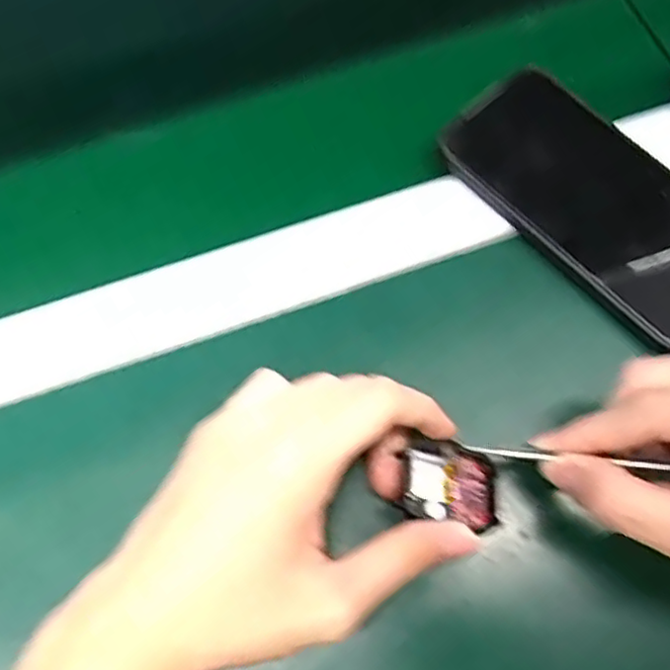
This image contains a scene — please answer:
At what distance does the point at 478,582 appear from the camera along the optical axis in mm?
291

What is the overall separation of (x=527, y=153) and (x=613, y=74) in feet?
0.490

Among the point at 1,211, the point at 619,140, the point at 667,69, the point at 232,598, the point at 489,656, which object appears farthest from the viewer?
the point at 1,211

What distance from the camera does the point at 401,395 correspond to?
0.274 metres

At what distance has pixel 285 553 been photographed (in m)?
0.242

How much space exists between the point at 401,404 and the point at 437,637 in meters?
0.102

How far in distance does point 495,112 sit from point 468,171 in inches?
1.67

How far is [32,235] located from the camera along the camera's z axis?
85.5 cm

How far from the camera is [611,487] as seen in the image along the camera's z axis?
251mm

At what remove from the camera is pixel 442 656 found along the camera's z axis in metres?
0.282

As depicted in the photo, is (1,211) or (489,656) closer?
(489,656)

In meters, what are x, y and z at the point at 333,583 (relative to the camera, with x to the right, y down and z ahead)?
(-0.001, 0.092, 0.249)

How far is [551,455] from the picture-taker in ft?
0.899

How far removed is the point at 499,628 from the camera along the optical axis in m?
0.283

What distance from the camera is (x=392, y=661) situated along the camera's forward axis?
283 millimetres

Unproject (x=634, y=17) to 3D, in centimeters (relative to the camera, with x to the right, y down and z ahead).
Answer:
(18.4, -19.5, 41.1)

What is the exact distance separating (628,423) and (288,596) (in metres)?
0.141

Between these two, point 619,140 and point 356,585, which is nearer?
point 356,585

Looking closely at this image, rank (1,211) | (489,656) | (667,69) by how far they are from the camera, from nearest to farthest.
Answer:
(489,656)
(667,69)
(1,211)

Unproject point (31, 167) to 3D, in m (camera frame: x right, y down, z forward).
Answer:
(-0.377, -0.208, 0.831)

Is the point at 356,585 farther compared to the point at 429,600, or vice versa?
the point at 429,600

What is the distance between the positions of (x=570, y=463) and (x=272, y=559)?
0.122 meters

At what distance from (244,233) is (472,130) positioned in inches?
19.70
